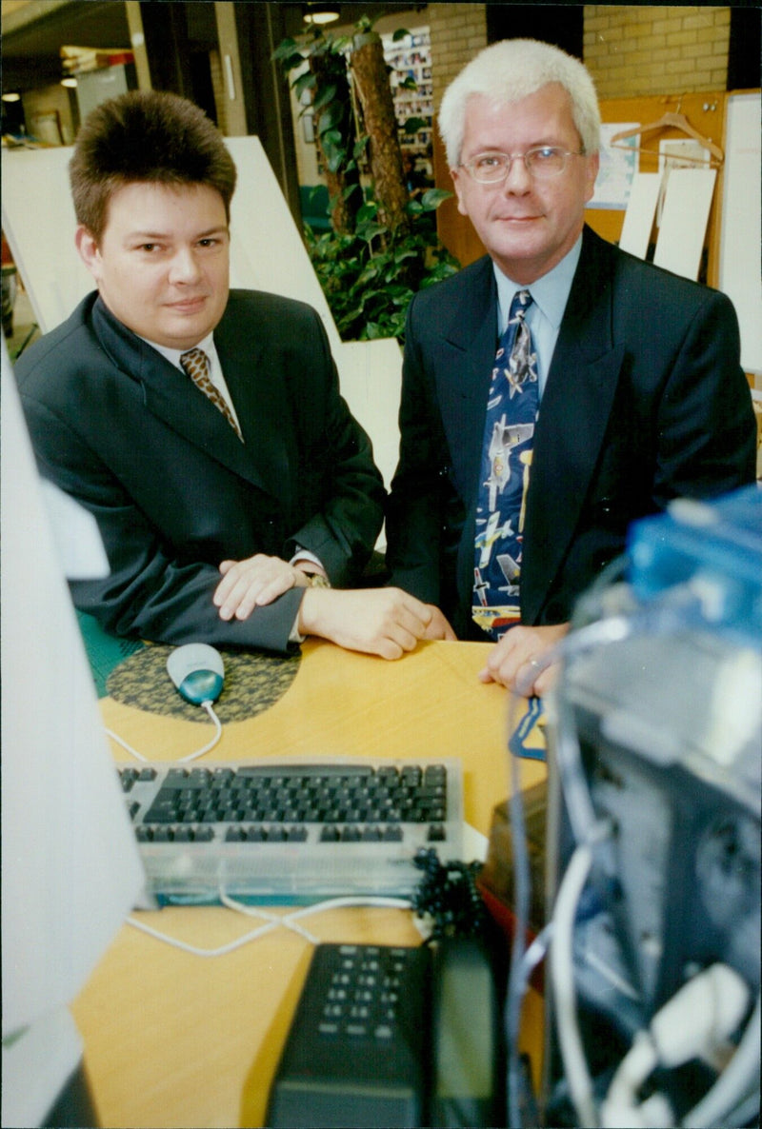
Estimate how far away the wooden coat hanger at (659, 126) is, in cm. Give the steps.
Edge pixels: (607, 121), (723, 117)
Actual size ≈ 16.1 cm
Size in pixels = √((723 - 607)² + (121 - 117)²) = 116 px
Focal length ≈ 790 px
Depth = focal length · actual size / size in pixels = 790 · 16.1 / 116 = 109.6 cm
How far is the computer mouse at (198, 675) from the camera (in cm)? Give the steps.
Edge pixels: (195, 643), (195, 706)
Actual size ≈ 6.6 cm
Size in pixels = 706 - 643 = 63 px
Depth = focal length · actual size / size in pixels = 790 · 6.6 / 63 = 82.8 cm
